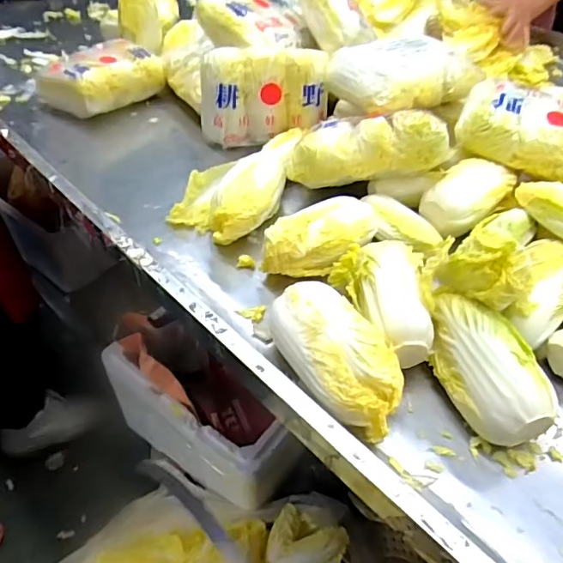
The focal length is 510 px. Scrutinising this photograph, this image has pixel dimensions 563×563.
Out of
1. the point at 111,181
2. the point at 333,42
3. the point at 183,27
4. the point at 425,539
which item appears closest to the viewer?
the point at 425,539

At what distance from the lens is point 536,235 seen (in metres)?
0.631

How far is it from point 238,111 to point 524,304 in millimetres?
477

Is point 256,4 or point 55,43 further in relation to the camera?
point 55,43

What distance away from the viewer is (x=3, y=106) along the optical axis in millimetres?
849

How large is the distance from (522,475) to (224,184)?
0.427 meters

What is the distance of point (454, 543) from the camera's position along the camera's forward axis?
358 millimetres

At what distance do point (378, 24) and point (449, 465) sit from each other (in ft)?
3.237

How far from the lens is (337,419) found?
0.427 m

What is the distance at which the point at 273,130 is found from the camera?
0.771 meters

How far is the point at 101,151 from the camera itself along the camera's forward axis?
81.1cm

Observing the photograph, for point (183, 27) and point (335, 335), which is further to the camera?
point (183, 27)

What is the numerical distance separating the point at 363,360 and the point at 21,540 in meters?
1.072

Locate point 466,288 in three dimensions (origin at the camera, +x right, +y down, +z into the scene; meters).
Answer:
(0.173, 0.007, 0.479)

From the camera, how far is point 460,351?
454mm

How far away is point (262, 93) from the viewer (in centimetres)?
73.4

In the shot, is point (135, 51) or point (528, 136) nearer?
point (528, 136)

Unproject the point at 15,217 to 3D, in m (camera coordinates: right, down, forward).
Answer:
(-0.649, -0.156, 1.245)

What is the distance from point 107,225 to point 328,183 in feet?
0.895

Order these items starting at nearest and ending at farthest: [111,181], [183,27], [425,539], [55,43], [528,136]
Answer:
[425,539], [528,136], [111,181], [183,27], [55,43]

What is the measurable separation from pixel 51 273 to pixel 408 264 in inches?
43.29

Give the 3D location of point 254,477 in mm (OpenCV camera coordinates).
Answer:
(-41, 301, 784)

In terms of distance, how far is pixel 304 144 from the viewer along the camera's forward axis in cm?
63.9
